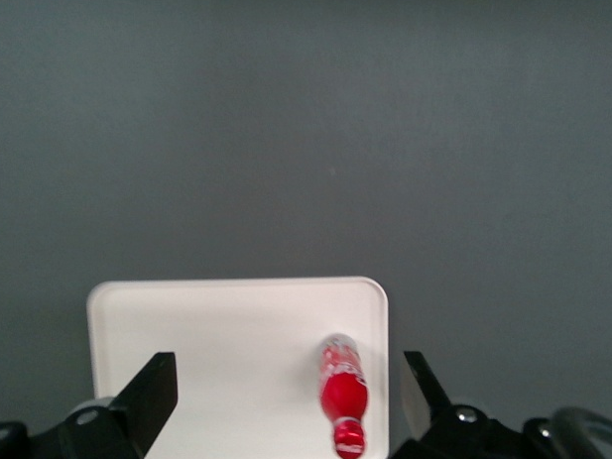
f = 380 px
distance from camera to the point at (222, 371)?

It's about 19.8in away.

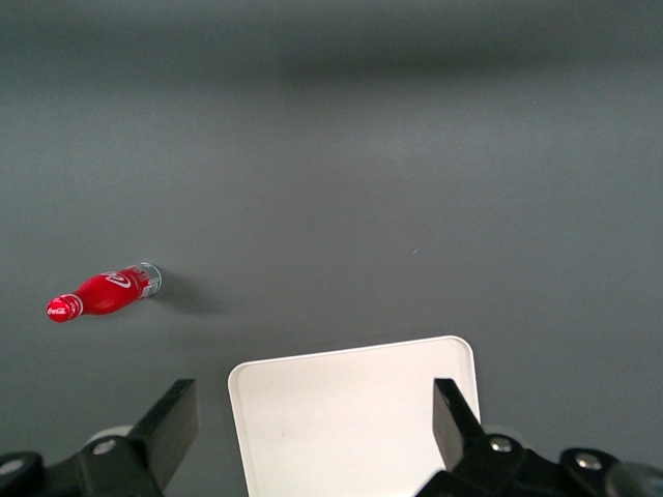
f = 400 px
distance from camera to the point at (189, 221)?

It's about 23.7in away.

